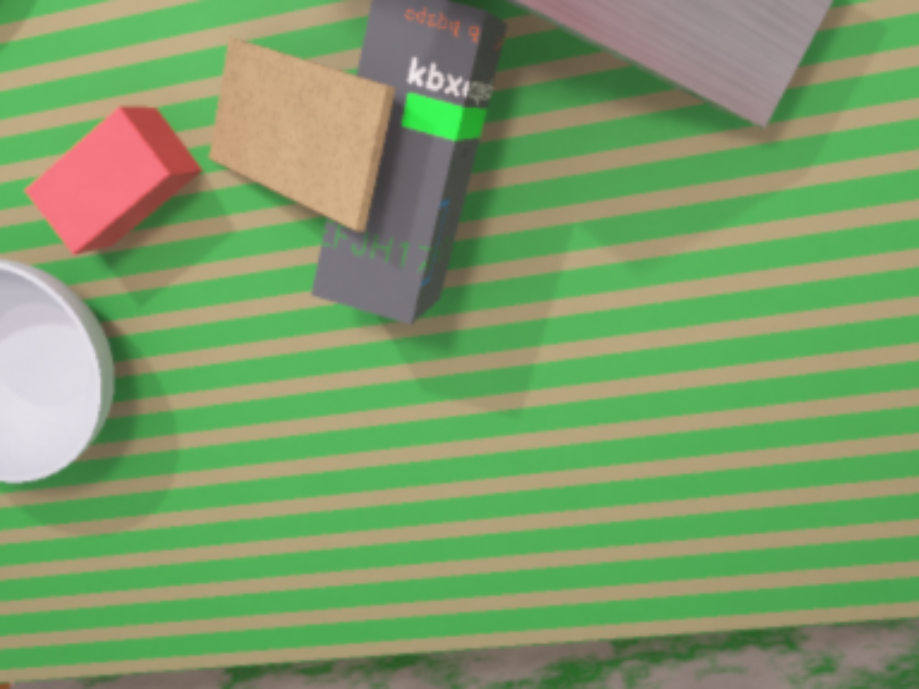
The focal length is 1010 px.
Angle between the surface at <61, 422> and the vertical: 52 degrees
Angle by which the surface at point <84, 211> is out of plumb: 90 degrees
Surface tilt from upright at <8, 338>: 90 degrees
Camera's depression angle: 74 degrees
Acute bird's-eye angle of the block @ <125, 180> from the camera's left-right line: 36 degrees
